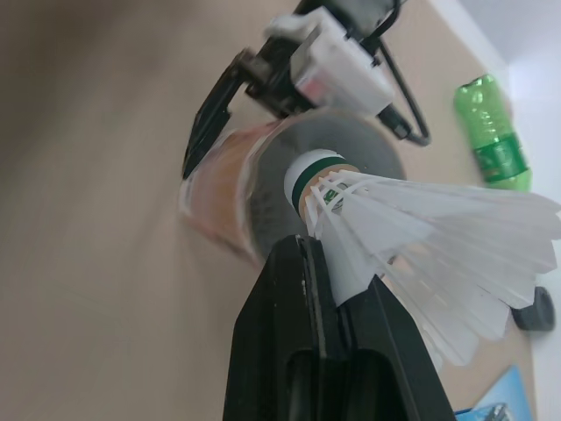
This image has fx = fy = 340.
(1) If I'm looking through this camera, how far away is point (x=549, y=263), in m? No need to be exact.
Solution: Close to 0.08 m.
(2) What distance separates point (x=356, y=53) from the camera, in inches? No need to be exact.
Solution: Its depth is about 6 in.
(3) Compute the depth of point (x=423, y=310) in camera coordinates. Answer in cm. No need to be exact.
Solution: Around 9 cm.
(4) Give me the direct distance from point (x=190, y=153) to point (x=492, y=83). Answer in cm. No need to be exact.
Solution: It comes to 51 cm.
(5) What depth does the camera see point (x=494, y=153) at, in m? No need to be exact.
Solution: I'd say 0.53 m.
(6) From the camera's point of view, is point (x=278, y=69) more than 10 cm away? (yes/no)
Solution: Yes
